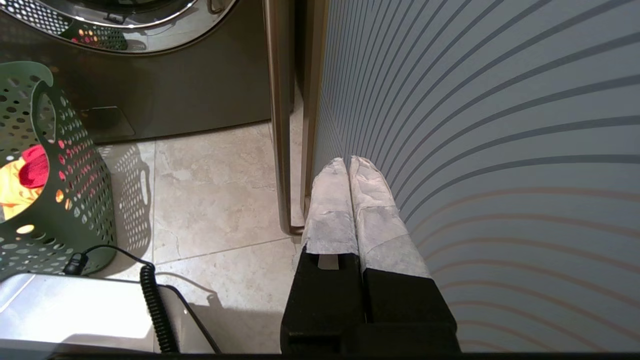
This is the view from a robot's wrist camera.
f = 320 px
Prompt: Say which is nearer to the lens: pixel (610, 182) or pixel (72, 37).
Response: pixel (610, 182)

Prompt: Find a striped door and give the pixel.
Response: (500, 125)

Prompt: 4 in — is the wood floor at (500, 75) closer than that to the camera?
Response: No wood floor visible

